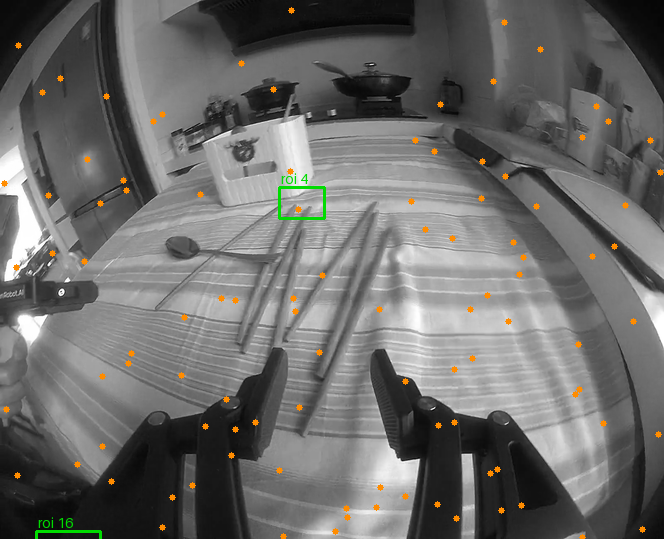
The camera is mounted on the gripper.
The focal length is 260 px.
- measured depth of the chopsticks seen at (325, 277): 238 mm.
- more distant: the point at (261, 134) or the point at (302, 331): The point at (261, 134).
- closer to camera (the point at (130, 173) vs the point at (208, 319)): The point at (208, 319).
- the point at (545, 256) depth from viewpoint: 219 mm.
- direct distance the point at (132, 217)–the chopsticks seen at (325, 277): 601 mm.
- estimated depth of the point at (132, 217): 506 mm.
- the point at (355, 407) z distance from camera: 147 mm.
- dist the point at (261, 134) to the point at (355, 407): 366 mm.
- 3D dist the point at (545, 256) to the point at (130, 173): 1276 mm.
